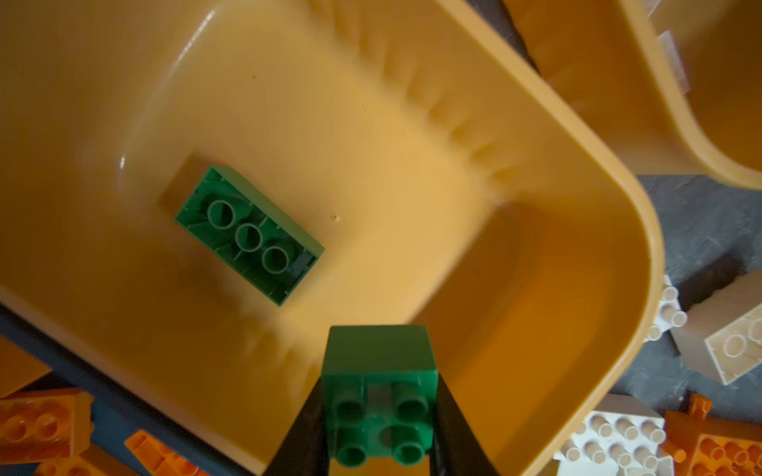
Pick the orange lego seen at (691, 432) as your reference: is the green brick seen at (228, 215) to the left or to the right in the frame?
a. left b. right
Answer:
a.
Hey, in this wrist-cam shot, is the green brick seen at (228, 215) down or up from the orange two-by-four brick seen at (162, 461)?
a. up b. down
Answer:
a.
To narrow the gripper's gap from the orange two-by-four brick seen at (162, 461), is a move to the left or to the right needed?
a. right b. left
Answer:
b.
In the direction the gripper is pointing, would moving 10 cm take the fingertips beyond the green brick seen at (228, 215)?
a. Yes b. No
Answer:
a.
Which vertical direction in the image is the orange lego seen at (691, 432) from the green brick seen at (228, 215)? Pick up or down.
a. down b. up
Answer:
a.
